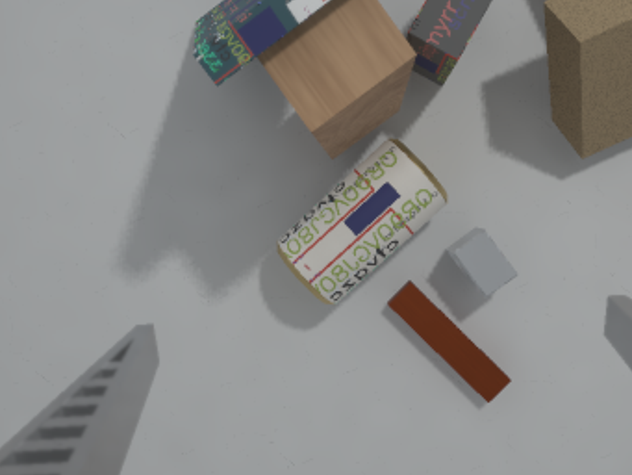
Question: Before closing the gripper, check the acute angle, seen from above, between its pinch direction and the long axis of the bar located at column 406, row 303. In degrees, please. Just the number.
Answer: 48

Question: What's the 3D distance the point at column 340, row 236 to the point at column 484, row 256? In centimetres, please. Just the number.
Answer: 10.8

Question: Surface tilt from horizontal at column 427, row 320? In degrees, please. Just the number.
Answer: 0

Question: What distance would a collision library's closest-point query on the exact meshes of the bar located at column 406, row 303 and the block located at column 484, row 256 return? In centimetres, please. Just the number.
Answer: 3.1

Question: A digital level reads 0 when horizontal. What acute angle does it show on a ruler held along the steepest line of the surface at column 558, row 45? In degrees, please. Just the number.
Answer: 90

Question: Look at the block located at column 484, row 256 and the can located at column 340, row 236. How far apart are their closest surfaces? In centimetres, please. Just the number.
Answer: 2.8

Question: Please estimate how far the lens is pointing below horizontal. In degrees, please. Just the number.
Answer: 85

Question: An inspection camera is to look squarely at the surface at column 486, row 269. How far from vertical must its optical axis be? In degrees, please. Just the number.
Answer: 0

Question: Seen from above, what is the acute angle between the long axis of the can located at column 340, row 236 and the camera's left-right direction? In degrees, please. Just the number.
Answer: 42

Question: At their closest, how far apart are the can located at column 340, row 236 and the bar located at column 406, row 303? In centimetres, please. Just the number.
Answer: 3.0

